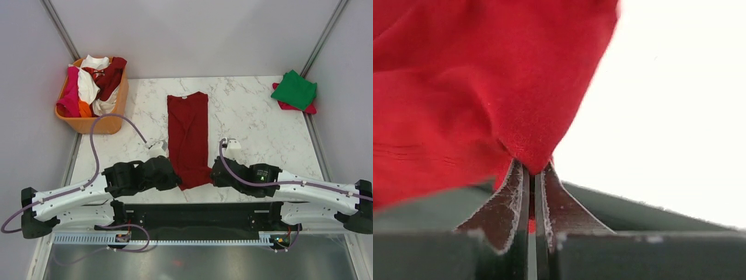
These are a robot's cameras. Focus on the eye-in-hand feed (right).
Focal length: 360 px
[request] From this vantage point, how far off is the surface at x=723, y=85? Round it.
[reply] I'd say 0.26 meters.
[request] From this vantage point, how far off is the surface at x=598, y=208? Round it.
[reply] I'd say 0.31 meters.
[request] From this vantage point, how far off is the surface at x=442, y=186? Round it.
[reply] I'd say 0.18 meters.
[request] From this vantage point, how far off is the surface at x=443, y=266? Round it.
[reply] I'd say 0.03 meters.
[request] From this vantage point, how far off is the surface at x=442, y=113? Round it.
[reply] I'd say 0.17 meters.
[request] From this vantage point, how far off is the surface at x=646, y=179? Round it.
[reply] I'd say 0.29 meters.
